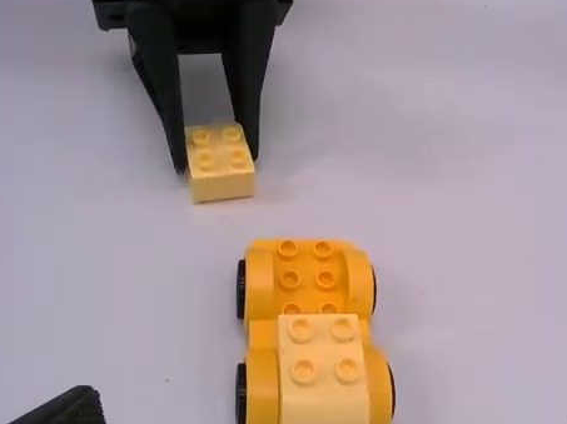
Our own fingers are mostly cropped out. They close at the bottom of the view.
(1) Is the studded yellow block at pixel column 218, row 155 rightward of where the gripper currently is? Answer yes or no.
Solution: No
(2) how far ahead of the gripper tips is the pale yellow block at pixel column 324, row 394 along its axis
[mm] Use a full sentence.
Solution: The gripper's remaining advance to be level with the pale yellow block at pixel column 324, row 394 is 60mm.
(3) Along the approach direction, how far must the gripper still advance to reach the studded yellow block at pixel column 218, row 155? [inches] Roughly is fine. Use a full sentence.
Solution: To be level with the studded yellow block at pixel column 218, row 155, the gripper must still advance 7in.
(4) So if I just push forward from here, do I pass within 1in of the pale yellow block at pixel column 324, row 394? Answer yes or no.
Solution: No
